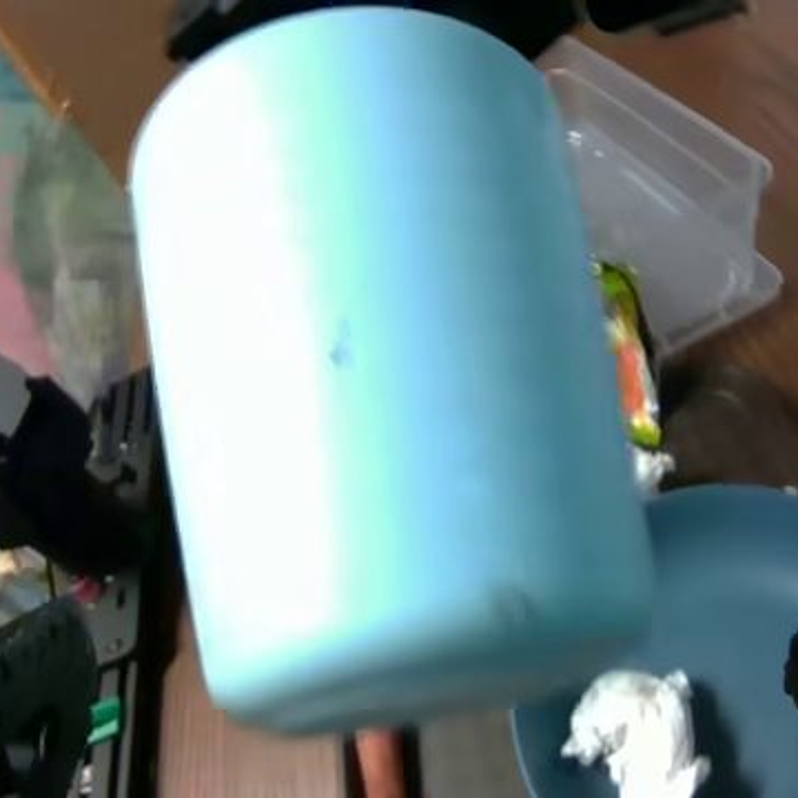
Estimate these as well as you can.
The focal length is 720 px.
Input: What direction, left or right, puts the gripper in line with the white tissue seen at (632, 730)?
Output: right
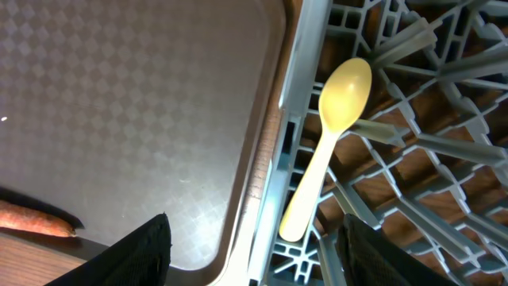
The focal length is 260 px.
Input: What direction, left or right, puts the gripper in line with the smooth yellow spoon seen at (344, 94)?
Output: right
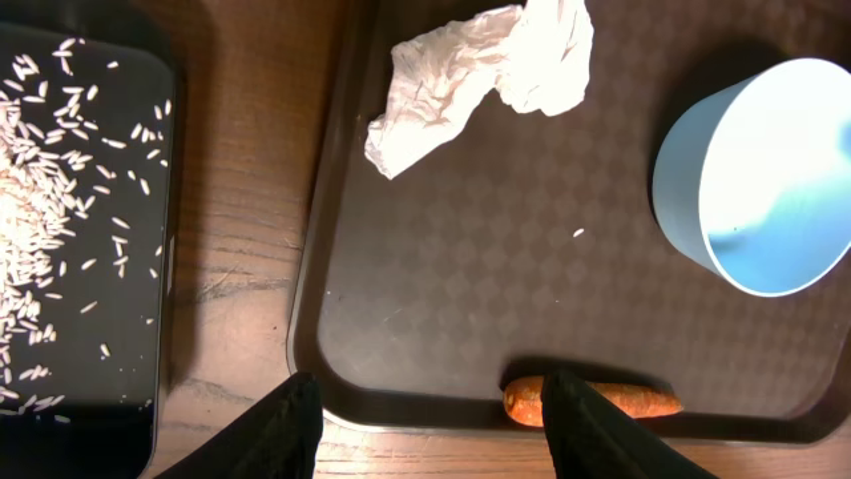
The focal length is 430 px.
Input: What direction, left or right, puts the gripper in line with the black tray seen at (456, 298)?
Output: right
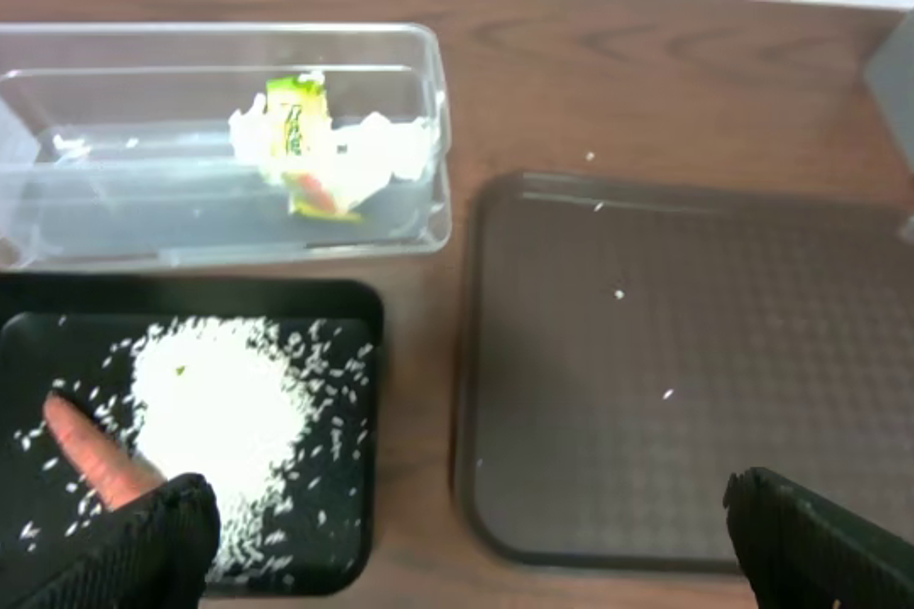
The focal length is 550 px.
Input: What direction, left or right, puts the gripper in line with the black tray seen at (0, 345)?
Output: left
